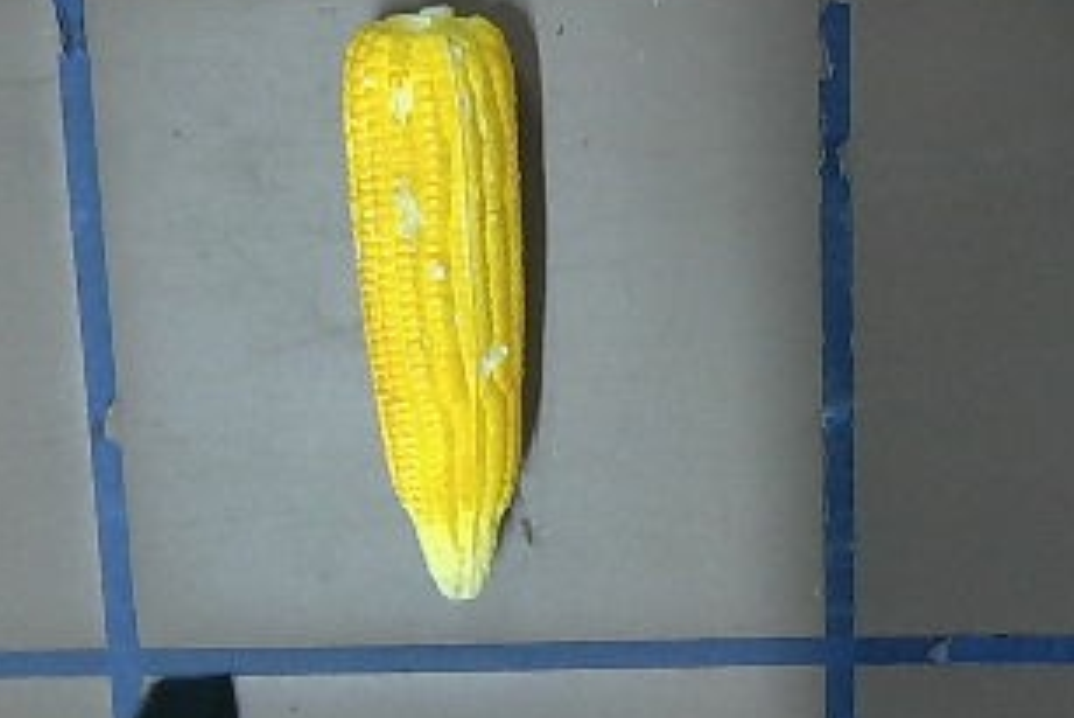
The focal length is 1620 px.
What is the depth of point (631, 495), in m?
0.53
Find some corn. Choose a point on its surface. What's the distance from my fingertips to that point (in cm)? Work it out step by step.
Where the fingertips would meet: at (722, 708), depth ≈ 16.0 cm
Corn: at (439, 295), depth ≈ 47.3 cm
Ahead = object depth - fingertip depth = 47.3 - 16.0 = 31.3 cm
Right of the fingertips ≈ -5.8 cm
Down from the fingertips ≈ -0.8 cm
Total distance = sqrt(ahead^2 + right^2 + down^2) = sqrt(31.3^2 + (-5.8)^2 + (-0.8)^2) = 31.8 cm
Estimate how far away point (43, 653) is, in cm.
54.7
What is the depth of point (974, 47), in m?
0.50
